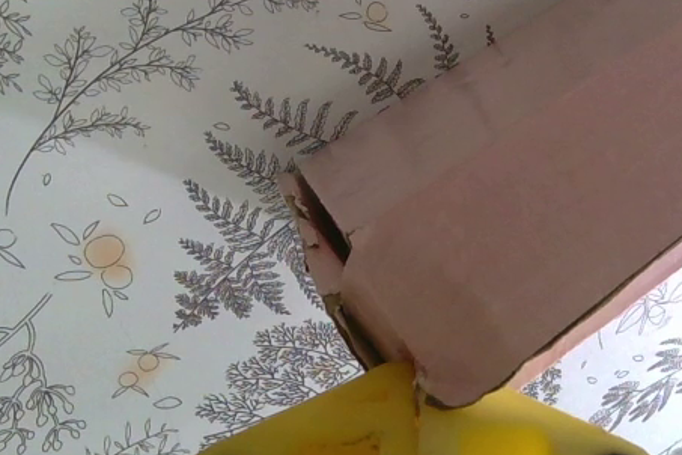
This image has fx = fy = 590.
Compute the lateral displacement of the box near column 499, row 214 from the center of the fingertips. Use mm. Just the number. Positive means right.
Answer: +15
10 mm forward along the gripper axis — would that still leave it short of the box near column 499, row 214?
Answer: Yes.
